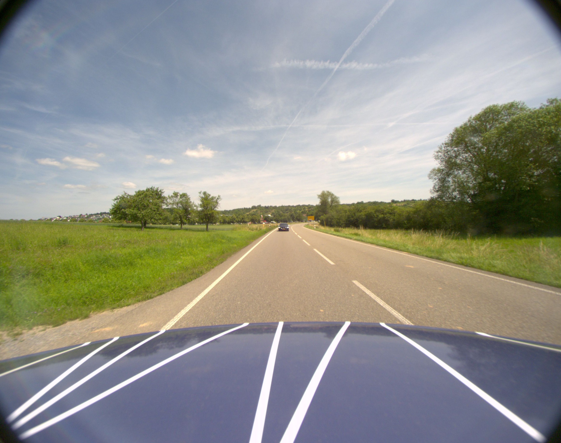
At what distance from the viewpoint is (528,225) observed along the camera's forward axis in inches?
817

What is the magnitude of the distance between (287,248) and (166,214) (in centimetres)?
3422

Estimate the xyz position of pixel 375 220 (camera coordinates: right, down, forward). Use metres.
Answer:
(23.12, -0.78, 48.64)

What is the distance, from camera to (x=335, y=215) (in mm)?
69015

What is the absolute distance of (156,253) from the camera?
8.93 metres

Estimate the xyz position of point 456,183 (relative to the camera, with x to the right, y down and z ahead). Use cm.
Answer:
(2550, -592, 2871)

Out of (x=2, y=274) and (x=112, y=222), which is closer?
(x=2, y=274)

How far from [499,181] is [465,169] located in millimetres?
6426

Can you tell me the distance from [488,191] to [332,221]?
45685 millimetres

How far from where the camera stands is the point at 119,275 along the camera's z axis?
6.14 metres

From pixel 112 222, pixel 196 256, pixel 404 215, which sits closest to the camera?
pixel 196 256

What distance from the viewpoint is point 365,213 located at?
48312 millimetres

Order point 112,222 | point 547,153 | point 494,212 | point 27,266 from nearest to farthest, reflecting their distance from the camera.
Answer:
point 27,266, point 547,153, point 494,212, point 112,222

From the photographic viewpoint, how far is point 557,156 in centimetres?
1730

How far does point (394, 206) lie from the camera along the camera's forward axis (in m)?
46.5

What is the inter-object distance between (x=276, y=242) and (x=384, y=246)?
26.0 ft

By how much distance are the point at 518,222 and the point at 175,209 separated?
140 ft

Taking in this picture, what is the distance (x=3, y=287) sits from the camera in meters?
4.56

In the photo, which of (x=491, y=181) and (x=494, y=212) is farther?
(x=491, y=181)

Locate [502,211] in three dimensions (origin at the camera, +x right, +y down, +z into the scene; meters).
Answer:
(24.91, -1.43, 22.21)

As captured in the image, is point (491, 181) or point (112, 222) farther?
point (112, 222)

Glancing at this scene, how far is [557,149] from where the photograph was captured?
18466 mm

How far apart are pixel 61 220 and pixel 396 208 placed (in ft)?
202
